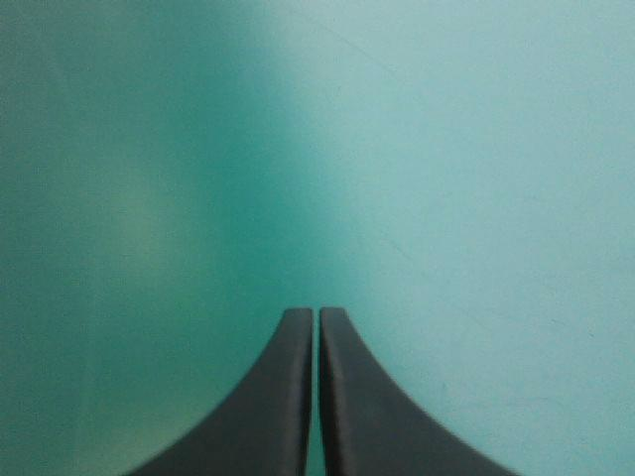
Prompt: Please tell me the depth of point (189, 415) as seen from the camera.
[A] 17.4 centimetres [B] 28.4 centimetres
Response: [B]

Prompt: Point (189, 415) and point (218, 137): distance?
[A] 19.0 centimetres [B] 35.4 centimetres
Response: [A]

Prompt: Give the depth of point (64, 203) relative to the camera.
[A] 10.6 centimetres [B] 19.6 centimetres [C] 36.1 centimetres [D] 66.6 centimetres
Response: [C]

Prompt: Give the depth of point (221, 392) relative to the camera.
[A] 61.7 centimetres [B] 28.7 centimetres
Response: [B]

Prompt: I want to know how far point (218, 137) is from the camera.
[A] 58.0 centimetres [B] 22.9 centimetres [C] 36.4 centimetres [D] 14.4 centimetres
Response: [C]

